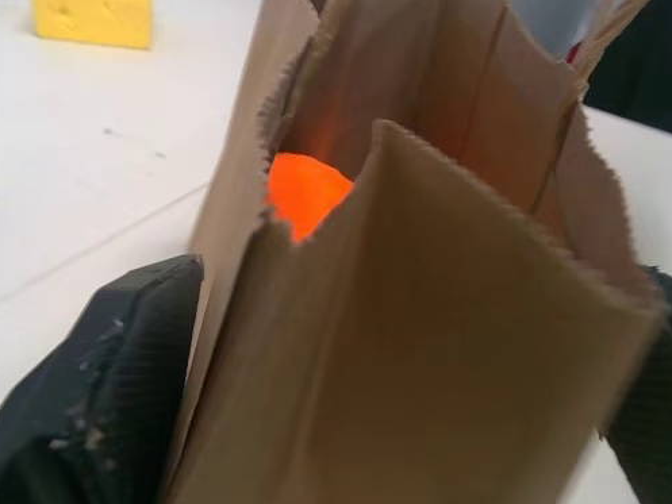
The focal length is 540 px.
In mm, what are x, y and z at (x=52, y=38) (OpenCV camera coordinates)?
(-259, -195, 474)

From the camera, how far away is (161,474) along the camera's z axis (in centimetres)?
6.8

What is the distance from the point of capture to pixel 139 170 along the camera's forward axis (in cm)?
33.1

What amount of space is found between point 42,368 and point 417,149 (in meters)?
0.052

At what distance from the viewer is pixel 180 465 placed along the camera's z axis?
0.066 meters

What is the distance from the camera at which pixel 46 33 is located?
470mm

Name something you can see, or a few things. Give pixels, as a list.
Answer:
- orange plush (303, 191)

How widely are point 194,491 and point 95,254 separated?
0.741ft

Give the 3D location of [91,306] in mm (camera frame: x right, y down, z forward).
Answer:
(-33, 7, 72)

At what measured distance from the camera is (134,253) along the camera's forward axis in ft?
0.886

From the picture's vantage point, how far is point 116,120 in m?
0.376

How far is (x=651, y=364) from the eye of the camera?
69mm

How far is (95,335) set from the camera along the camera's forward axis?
6.5 cm

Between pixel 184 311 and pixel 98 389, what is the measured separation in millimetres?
23
